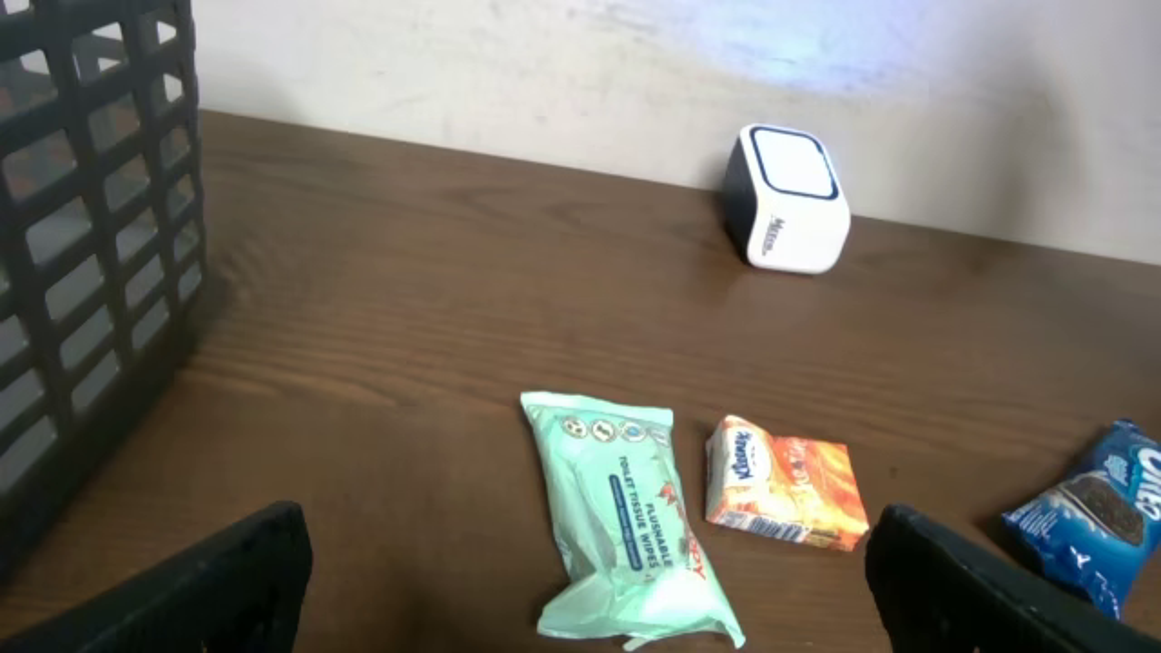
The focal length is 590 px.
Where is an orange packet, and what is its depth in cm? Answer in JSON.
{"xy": [780, 488], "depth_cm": 28.7}
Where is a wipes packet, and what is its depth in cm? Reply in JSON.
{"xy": [643, 592], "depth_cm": 23.2}
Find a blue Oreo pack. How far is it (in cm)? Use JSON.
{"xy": [1085, 525], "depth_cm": 30.5}
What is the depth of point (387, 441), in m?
0.298
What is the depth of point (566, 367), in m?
0.368
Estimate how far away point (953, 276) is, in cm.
58.1
